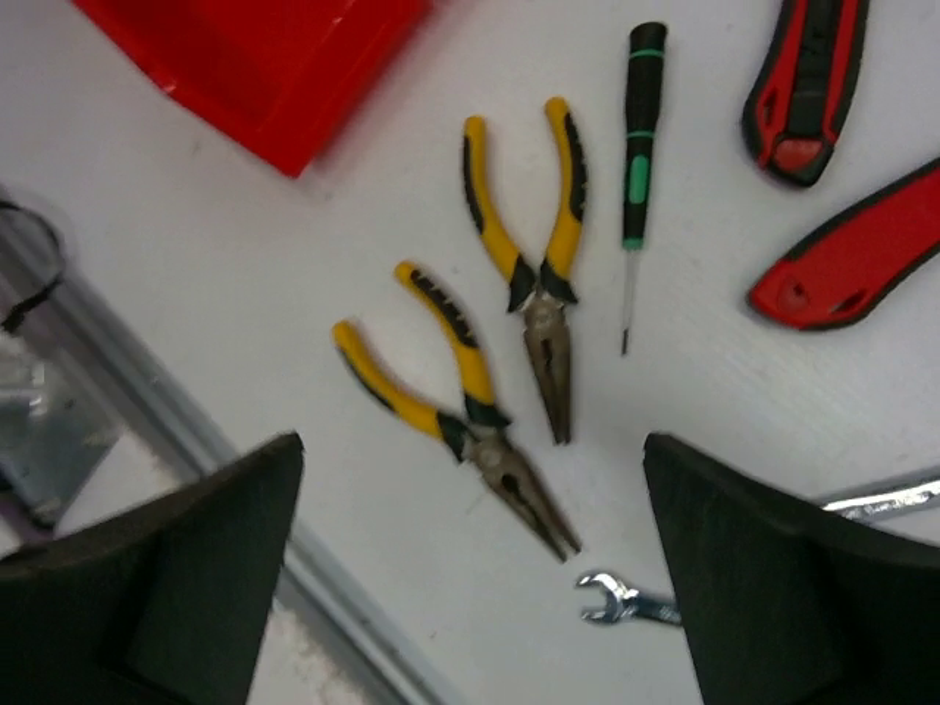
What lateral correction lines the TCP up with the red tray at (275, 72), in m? 0.107 m left
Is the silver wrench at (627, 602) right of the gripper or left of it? right
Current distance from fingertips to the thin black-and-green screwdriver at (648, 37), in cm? around 20.7 cm
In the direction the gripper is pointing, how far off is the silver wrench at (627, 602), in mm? around 11 mm
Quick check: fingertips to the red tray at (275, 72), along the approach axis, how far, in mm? around 247 mm
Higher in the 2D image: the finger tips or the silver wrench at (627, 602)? the finger tips
